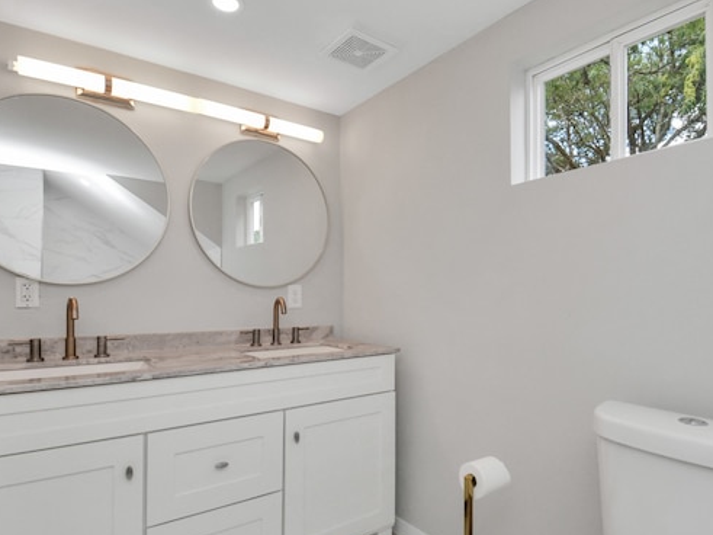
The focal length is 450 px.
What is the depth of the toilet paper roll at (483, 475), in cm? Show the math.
Endpoints: (461, 487), (505, 465)
Actual span ~ 12.2 cm
Span in pixels = sqrt((505 - 461)**2 + (487 - 465)**2) = 49 px
Distance from the camera = focal length * actual span / span in pixels = 450 * 12.2 / 49 = 112.0 cm
